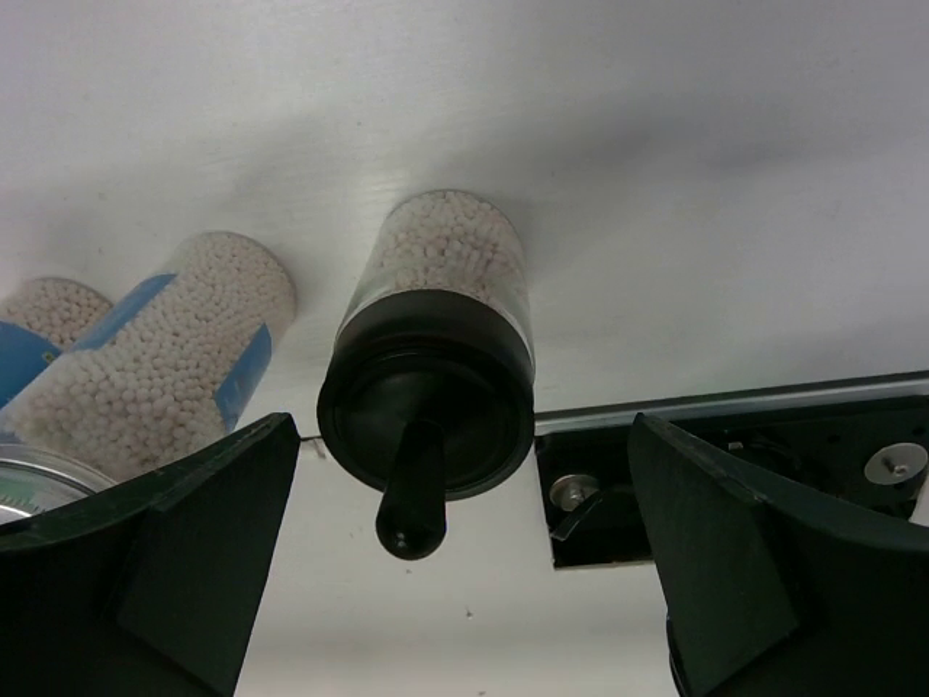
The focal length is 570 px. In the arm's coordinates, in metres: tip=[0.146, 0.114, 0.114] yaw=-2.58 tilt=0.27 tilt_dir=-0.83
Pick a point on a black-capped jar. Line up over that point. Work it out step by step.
Black-capped jar: at (437, 365)
Going straight down, the gripper lands at: (459, 426)
Gap right in the image ≈ -0.006 m
Gap up in the image ≈ 0.015 m
Image right, in the arm's axes = (cos(yaw), sin(yaw)) = (cos(-2.58), sin(-2.58)) = (-0.846, -0.533)
Image up, in the arm's axes = (-sin(yaw), cos(yaw)) = (0.533, -0.846)
Move = gap right · image right + gap up · image up = -0.006 · (-0.846, -0.533) + 0.015 · (0.533, -0.846) = (0.013, -0.009) m
New position = tip + move = (0.146, 0.114) + (0.013, -0.009) = (0.159, 0.105) m
Length of the move = √(0.013² + (-0.009)²) = 0.016 m
Already lined up (within 0.02 m)? 0.016 < 0.02, so yes
